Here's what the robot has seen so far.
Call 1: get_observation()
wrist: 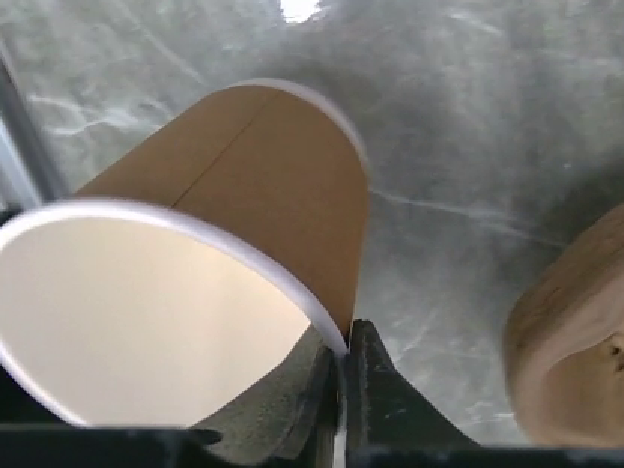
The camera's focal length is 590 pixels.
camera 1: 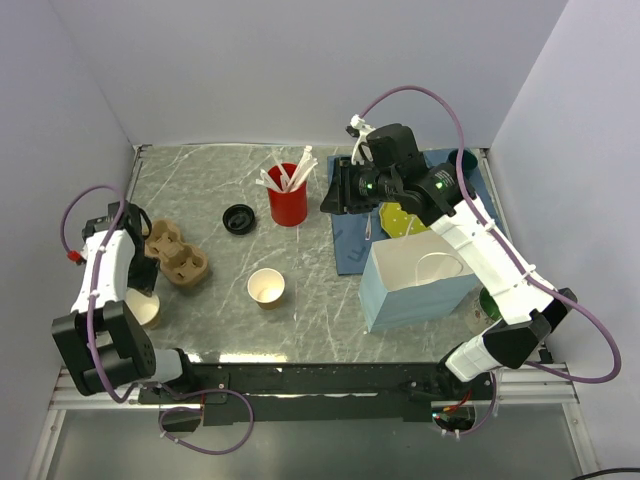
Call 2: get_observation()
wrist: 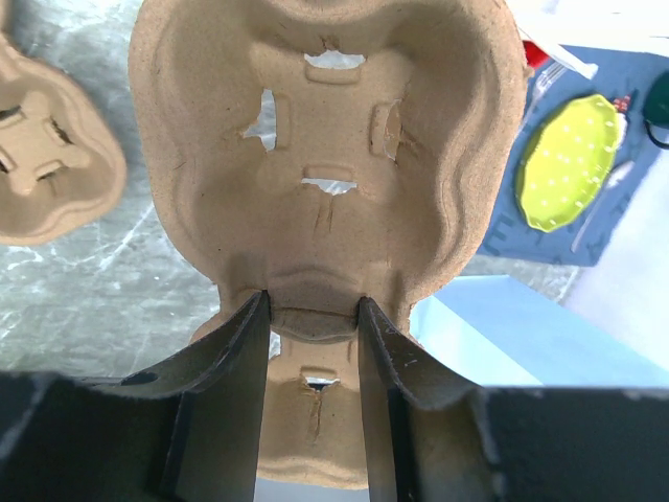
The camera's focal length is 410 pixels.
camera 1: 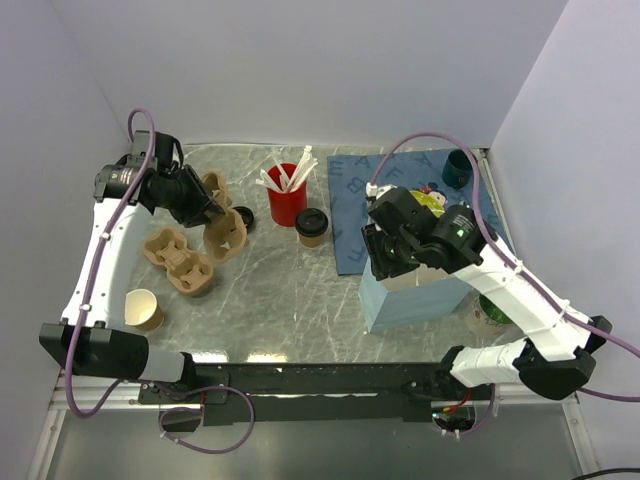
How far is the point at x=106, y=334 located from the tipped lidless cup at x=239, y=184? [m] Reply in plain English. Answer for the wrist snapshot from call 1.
A straight line from the point at x=106, y=334 to the tipped lidless cup at x=239, y=184 would be 0.063 m long.
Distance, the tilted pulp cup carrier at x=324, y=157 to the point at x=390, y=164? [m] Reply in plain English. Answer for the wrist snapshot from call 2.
Taking depth into account, the tilted pulp cup carrier at x=324, y=157 and the point at x=390, y=164 are 0.025 m apart.
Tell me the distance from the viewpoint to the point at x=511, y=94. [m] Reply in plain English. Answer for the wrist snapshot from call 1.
The point at x=511, y=94 lies at roughly 0.205 m from the camera.
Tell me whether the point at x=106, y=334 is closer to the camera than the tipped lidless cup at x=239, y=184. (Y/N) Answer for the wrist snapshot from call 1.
N.
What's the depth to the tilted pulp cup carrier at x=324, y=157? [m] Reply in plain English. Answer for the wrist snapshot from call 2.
From the lens, the tilted pulp cup carrier at x=324, y=157 is about 0.157 m away.
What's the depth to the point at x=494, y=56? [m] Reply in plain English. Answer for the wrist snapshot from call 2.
Relative to the camera, the point at x=494, y=56 sits at a depth of 0.100 m.
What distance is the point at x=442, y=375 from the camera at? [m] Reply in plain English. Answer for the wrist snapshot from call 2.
From the look of it, the point at x=442, y=375 is 0.076 m from the camera.
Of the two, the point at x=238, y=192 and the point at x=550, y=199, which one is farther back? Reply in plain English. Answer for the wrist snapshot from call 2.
Between the point at x=238, y=192 and the point at x=550, y=199, the object deeper in the scene is the point at x=550, y=199.
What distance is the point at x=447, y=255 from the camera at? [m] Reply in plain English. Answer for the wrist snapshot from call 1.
The point at x=447, y=255 is at a depth of 0.240 m.
